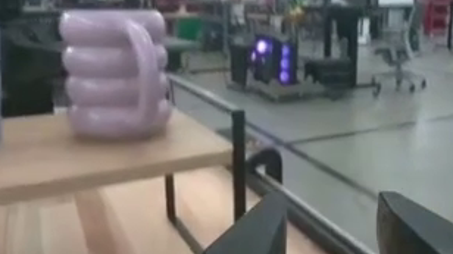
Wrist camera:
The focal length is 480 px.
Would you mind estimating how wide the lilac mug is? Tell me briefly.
Best guess: 8.0 cm.

